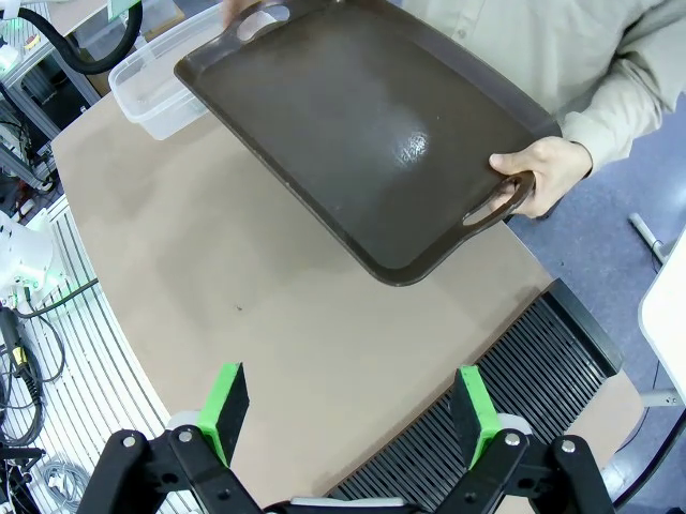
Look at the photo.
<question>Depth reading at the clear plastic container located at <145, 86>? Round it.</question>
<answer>70 centimetres</answer>
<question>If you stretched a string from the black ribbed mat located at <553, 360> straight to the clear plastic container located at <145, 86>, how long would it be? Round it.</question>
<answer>93 centimetres</answer>
